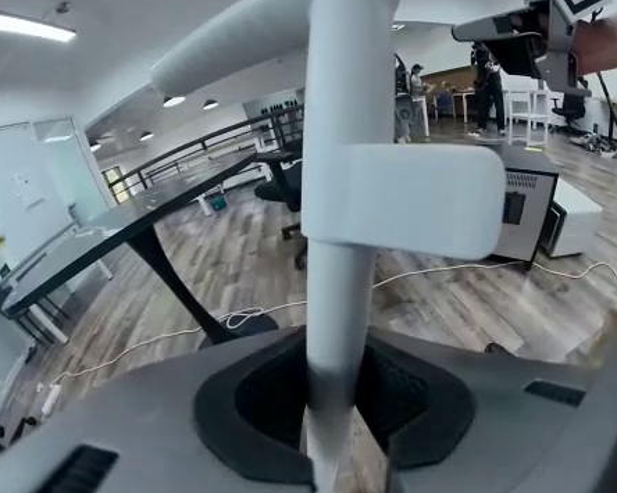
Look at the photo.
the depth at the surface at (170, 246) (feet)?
Around 6.7 ft
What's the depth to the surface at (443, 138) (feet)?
Around 9.3 ft
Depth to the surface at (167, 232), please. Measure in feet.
Around 8.2 ft
